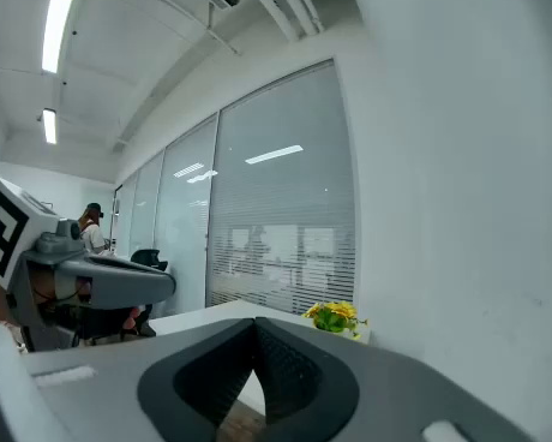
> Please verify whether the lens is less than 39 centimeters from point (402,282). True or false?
False
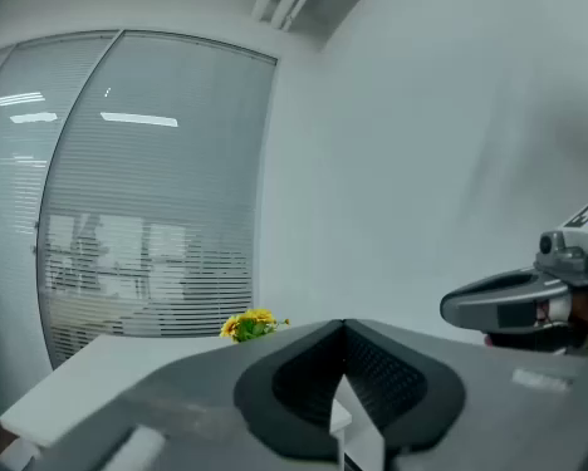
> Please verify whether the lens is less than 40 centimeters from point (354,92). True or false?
False
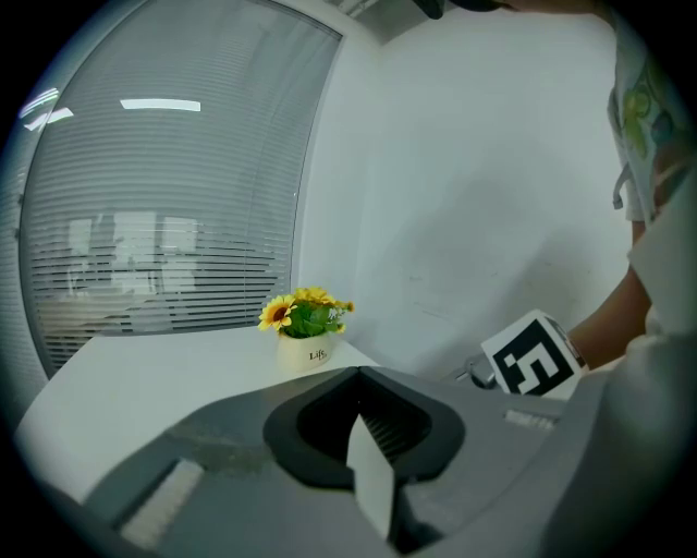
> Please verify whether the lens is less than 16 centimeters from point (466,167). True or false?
False
